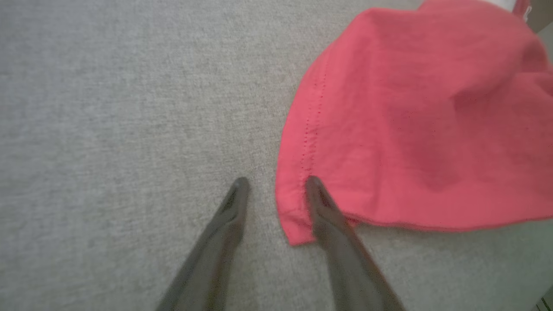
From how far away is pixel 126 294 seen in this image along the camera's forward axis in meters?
0.072

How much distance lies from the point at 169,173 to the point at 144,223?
21 millimetres

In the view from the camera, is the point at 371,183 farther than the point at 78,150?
Yes

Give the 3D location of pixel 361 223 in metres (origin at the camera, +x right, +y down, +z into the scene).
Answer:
(0.044, 0.031, 0.109)

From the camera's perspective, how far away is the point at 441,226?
10.5 cm

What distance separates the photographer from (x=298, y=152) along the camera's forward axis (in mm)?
107

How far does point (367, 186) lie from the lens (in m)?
0.106

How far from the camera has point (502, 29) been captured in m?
0.092

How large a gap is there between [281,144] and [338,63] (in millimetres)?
53

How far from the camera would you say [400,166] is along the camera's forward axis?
0.114m

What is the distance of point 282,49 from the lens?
13.2 centimetres

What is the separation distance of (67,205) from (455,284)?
194 mm

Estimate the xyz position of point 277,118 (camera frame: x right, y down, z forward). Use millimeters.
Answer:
(1, -25, 113)

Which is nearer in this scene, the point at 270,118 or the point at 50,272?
the point at 50,272

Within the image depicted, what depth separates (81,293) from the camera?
68 mm

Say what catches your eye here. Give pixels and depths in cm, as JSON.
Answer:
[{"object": "red hem", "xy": [293, 215], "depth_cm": 9.5}]

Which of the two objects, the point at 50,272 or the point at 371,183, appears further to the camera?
the point at 371,183

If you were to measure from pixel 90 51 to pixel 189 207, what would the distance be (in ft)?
0.301
